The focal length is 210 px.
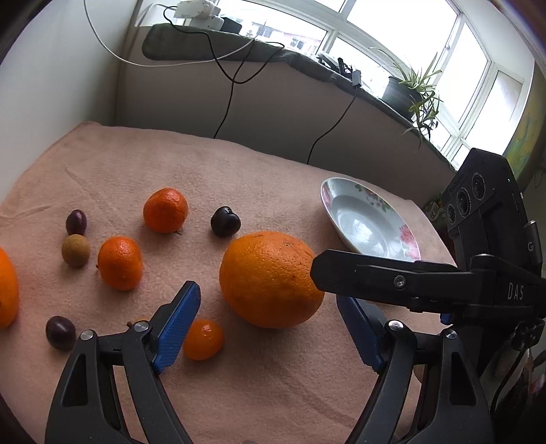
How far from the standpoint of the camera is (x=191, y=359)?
0.106 m

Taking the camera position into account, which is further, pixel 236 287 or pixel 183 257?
pixel 183 257

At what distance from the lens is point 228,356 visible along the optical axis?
0.116 meters

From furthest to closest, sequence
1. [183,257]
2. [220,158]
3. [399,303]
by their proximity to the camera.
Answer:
[220,158] > [183,257] > [399,303]

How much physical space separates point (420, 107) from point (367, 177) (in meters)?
0.283

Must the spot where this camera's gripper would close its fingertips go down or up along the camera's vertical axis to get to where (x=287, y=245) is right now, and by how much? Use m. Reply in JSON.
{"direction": "up", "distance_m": 0.023}

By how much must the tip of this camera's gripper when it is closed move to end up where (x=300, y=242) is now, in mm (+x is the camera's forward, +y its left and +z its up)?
(15, -22, 24)

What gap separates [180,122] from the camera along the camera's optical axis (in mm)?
388

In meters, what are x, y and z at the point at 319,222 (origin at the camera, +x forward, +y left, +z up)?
(0.258, -0.064, 0.006)

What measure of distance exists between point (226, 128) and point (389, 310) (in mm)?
445

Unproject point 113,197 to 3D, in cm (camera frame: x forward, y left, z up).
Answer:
(16.5, 15.4, 2.9)

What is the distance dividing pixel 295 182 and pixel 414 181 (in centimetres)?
62.3

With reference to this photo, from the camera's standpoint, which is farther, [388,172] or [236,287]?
[388,172]

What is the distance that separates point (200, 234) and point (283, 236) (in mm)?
81

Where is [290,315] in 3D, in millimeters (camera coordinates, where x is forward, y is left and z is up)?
(114, -12, -51)

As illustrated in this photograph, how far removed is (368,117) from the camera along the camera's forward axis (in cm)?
44.6

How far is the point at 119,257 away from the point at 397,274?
146 mm

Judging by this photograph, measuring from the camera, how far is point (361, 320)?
78mm

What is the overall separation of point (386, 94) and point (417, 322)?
663 mm

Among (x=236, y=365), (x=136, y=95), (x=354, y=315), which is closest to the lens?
(x=354, y=315)

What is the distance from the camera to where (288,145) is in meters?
0.473

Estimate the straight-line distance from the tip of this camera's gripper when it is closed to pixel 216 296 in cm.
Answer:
4.4

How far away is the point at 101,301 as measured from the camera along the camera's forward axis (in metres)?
0.104

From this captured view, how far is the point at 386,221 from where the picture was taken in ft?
0.980

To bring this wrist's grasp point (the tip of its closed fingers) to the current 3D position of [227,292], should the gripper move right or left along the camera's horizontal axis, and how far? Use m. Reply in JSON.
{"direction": "left", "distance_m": 0.024}

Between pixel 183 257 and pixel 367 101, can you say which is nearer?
pixel 183 257

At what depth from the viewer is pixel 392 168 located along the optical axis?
1.905 feet
